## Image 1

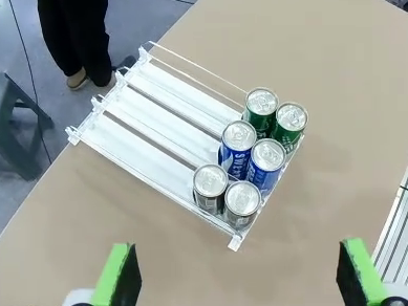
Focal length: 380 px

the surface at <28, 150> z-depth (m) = 1.61
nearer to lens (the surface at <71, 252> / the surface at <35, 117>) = surface at <71, 252>
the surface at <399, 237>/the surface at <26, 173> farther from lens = surface at <26, 173>
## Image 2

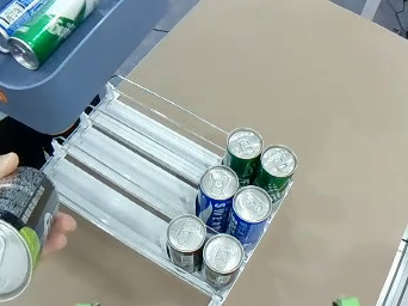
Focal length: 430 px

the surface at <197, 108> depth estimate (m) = 0.79
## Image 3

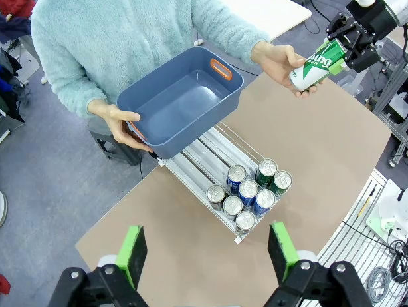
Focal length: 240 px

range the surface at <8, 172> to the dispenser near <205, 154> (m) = 2.27
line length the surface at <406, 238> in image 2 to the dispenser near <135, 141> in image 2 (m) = 0.58
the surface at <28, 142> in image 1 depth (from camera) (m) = 1.69
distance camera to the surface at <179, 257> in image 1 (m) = 0.62
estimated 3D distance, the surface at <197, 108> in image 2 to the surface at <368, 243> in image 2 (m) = 0.39
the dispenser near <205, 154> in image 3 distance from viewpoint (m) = 0.82
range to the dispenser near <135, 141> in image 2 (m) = 0.75
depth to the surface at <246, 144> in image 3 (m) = 0.82
